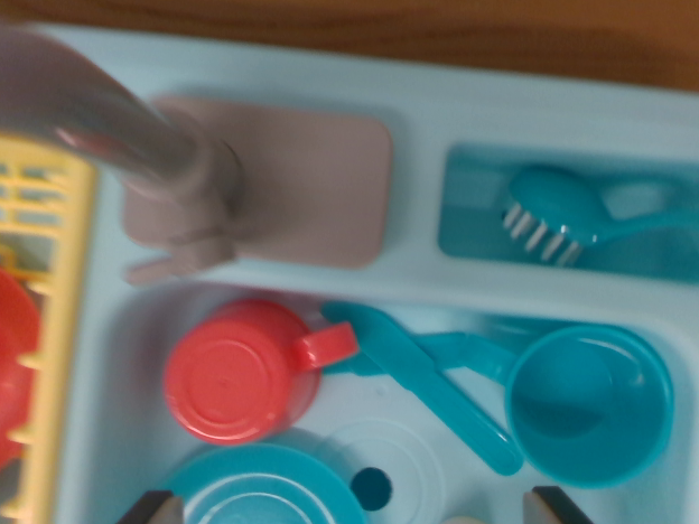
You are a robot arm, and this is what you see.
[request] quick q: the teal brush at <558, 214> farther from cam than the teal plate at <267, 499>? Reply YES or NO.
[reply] NO
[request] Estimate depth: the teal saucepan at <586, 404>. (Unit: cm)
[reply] 28.4 cm
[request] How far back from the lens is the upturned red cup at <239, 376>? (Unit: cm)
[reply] 24.7 cm
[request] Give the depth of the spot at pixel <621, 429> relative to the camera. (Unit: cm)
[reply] 26.5 cm
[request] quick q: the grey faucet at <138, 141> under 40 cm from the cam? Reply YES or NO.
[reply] YES
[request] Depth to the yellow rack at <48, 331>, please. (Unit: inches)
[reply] 8.9 in
